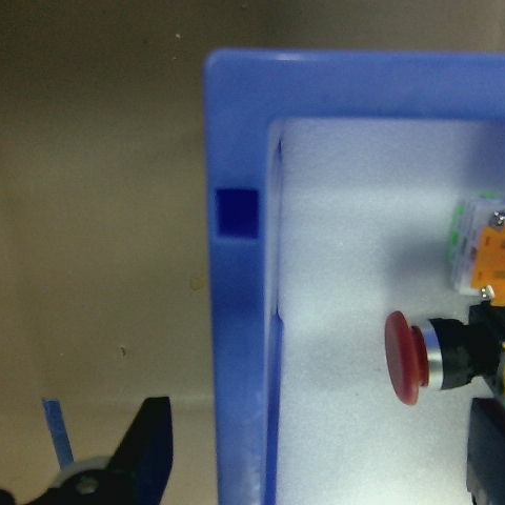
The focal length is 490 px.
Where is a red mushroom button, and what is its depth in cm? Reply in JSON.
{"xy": [408, 359], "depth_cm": 18.9}
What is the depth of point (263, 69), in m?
0.085
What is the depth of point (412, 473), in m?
0.252
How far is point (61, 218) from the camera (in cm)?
24.1
